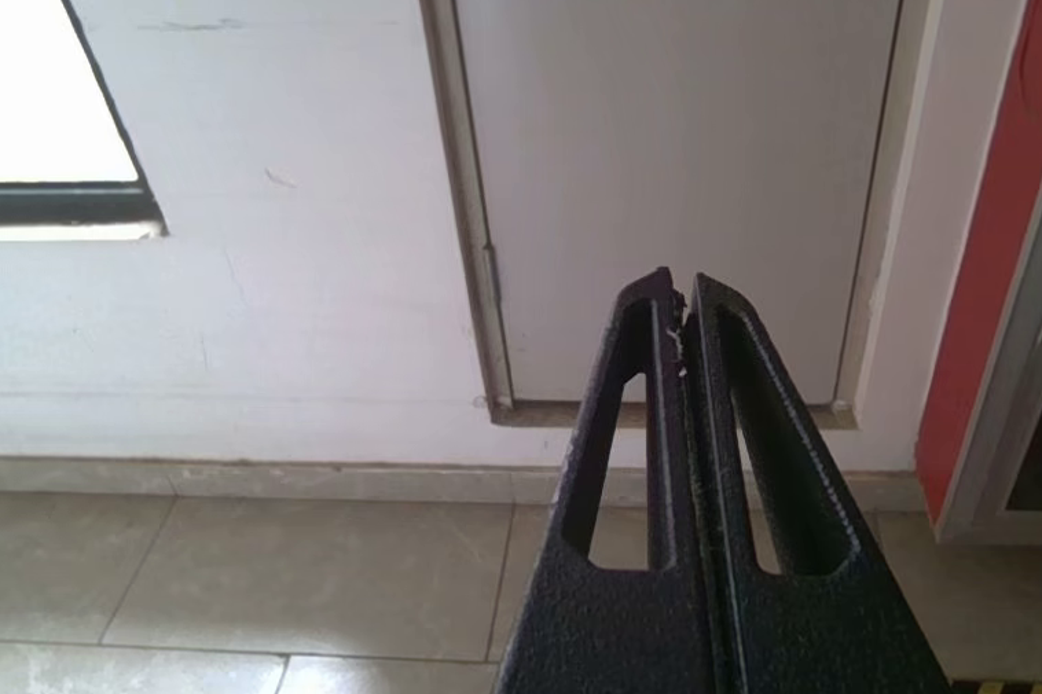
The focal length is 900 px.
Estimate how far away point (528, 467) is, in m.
1.489
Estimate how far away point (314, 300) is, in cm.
128.1
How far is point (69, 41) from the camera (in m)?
1.135
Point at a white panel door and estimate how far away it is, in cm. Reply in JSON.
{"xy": [668, 113], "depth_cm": 108.9}
